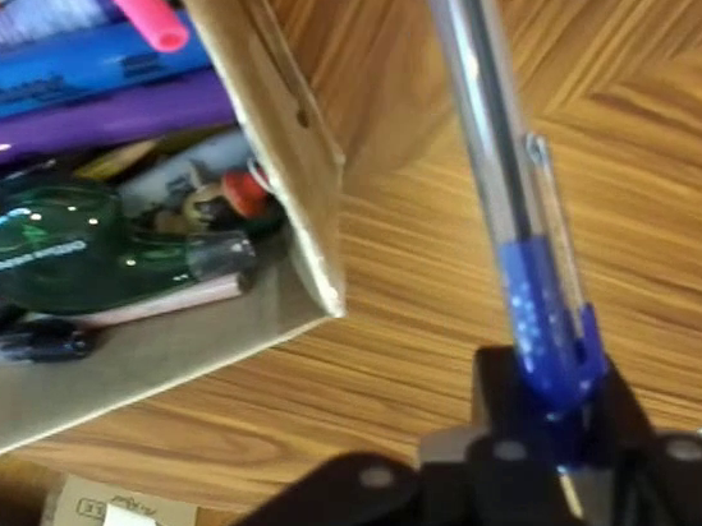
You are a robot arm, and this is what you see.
Guess how far the spot at x=280, y=409 is from the lens.
=> Roughly 41.9cm.
How far into the scene is the spot at x=423, y=466, counting from the camera?
=> Roughly 13.2cm.
Between the spot at x=510, y=433 and the spot at x=276, y=70, how far is it?
=> Roughly 18.7cm.
From the viewpoint of this shot, is the spot at x=625, y=363 under 60cm away? (Y/N)
=> Y.
How far from the camera would you say the spot at x=276, y=70 is?
=> Roughly 29.4cm.
Could you check which is nearer to the camera, the spot at x=169, y=176 or the spot at x=510, y=433?
=> The spot at x=510, y=433.
